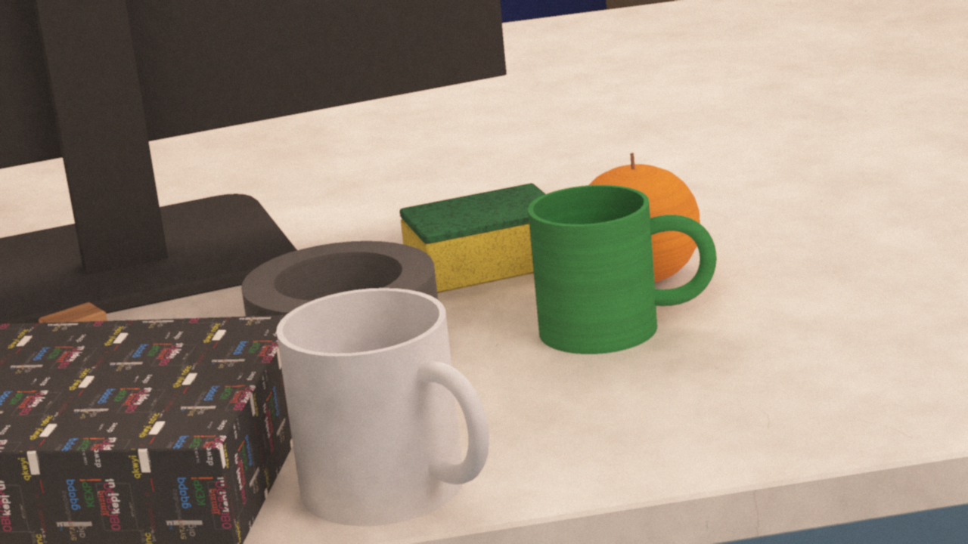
how far away is the mug at pixel (377,406) from the surface at (314,153)
2.1 ft
Of the mug at pixel (377,406) and the sponge at pixel (474,236), which lies nearer to the camera?
the mug
From the camera, how far is the surface at (747,69)?
5.2 ft
Compute the depth of the surface at (52,165) in camera coordinates.
5.0 ft
How far off is the surface at (8,524) from whoever took this picture?
2.9 ft
Q: distance between the surface at (52,165) and the sponge at pixel (474,236)?
1.6 ft
